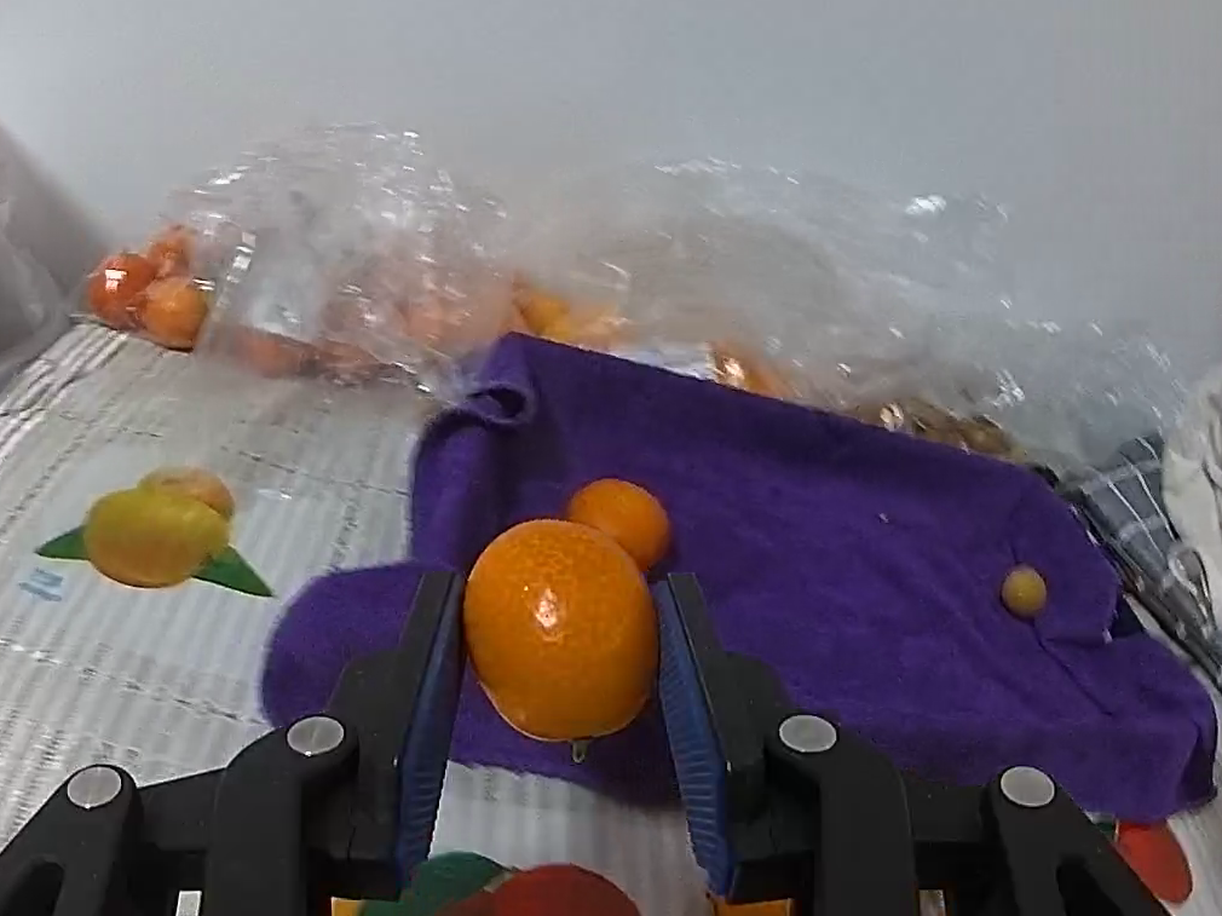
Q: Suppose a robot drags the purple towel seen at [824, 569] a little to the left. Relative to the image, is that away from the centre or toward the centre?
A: toward the centre
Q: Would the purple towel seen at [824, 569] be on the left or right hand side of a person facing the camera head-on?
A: left
